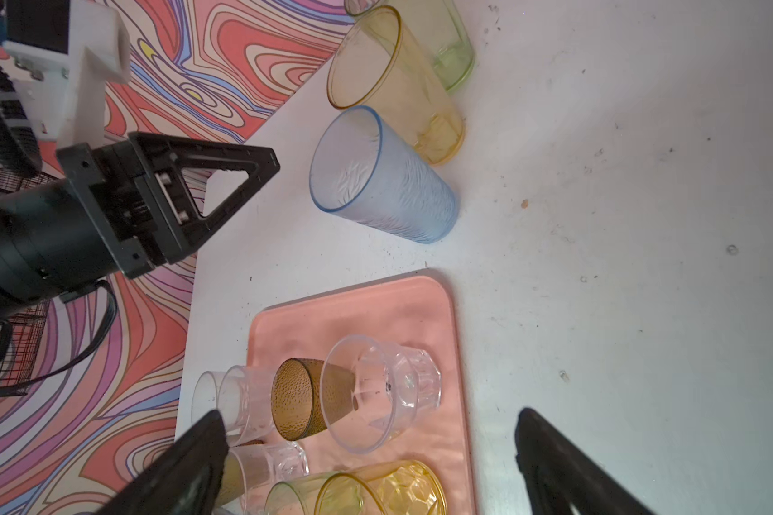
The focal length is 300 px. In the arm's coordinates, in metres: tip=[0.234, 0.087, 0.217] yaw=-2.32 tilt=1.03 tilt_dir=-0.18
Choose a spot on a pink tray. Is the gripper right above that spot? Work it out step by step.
Pink tray: at (402, 311)
Where the gripper would land: (535, 389)
Error right in the image ~ -0.121 m
Error up in the image ~ 0.072 m
Image right, in the arm's axes = (cos(yaw), sin(yaw)) = (cos(-2.32), sin(-2.32)) = (-0.681, -0.732)
Image up, in the arm's axes = (-sin(yaw), cos(yaw)) = (0.732, -0.681)
Move = error right * image right + error up * image up = -0.121 * (-0.681, -0.732) + 0.072 * (0.732, -0.681) = (0.135, 0.040) m
New position = tip + move = (0.234, 0.087) + (0.135, 0.040) = (0.369, 0.127) m
Length of the move = sqrt(0.135**2 + 0.040**2) = 0.141 m
Lined up (within 0.02 m)? 0.141 >= 0.02, so no
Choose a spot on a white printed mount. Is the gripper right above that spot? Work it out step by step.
White printed mount: at (67, 41)
Where the gripper would land: (535, 389)
Error right in the image ~ -0.121 m
Error up in the image ~ 0.169 m
Image right, in the arm's axes = (cos(yaw), sin(yaw)) = (cos(-2.32), sin(-2.32)) = (-0.681, -0.732)
Image up, in the arm's axes = (-sin(yaw), cos(yaw)) = (0.732, -0.681)
Move = error right * image right + error up * image up = -0.121 * (-0.681, -0.732) + 0.169 * (0.732, -0.681) = (0.206, -0.027) m
New position = tip + move = (0.234, 0.087) + (0.206, -0.027) = (0.440, 0.060) m
Length of the move = sqrt(0.206**2 + (-0.027)**2) = 0.208 m
Lined up (within 0.02 m)? 0.208 >= 0.02, so no
